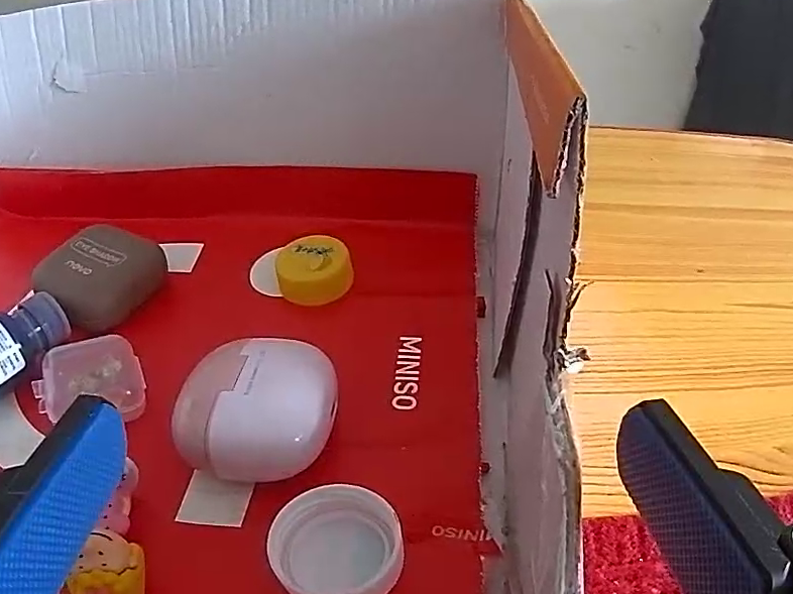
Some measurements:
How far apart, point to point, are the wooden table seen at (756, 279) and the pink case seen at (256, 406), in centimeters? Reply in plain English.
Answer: approx 23.4 centimetres
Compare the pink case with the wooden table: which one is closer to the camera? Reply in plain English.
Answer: It looks like the pink case is nearer.
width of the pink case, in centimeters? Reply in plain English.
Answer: Somewhere near 4.8 centimetres.
